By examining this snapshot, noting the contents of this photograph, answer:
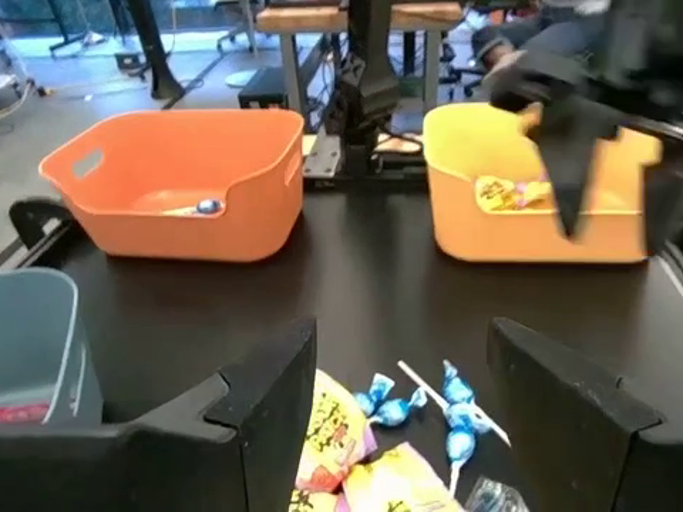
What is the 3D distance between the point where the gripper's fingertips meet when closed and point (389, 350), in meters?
0.327

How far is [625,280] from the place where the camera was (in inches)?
18.64

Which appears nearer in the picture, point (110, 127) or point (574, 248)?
point (574, 248)

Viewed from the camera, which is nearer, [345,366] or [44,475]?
[44,475]

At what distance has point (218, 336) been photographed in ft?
1.515

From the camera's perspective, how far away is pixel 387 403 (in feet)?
1.195

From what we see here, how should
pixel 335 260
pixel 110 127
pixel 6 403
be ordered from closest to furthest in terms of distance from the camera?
pixel 6 403 → pixel 335 260 → pixel 110 127

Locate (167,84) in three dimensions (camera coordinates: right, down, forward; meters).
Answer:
(-1.365, -1.345, 3.675)

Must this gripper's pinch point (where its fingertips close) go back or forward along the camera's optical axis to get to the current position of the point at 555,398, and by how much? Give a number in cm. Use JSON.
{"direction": "back", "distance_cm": 3.5}

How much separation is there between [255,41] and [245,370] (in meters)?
4.862

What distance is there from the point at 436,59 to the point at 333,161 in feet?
4.563

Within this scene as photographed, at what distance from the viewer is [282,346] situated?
0.288 feet

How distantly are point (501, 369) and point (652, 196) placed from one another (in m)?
0.270

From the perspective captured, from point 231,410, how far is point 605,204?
619 millimetres

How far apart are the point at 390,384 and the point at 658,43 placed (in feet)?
0.963

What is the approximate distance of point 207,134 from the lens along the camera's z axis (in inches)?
24.92

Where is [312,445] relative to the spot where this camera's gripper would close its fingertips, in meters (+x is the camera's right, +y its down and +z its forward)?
(-0.035, 0.111, 0.209)

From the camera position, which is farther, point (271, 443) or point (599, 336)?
point (599, 336)

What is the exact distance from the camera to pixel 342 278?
51.6cm

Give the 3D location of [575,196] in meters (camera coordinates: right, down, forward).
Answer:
(0.141, -0.036, 0.271)

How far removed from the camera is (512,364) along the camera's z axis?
0.089 m

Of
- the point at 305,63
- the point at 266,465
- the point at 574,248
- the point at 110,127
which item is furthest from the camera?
the point at 305,63

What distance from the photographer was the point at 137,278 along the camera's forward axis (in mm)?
548

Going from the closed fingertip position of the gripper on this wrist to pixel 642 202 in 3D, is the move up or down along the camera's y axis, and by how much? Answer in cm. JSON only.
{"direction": "up", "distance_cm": 5.6}

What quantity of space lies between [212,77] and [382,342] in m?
3.928

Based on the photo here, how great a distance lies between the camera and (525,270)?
1.638 feet

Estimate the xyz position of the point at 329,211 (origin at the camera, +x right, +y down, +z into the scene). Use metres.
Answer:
(-0.016, -0.061, 0.634)
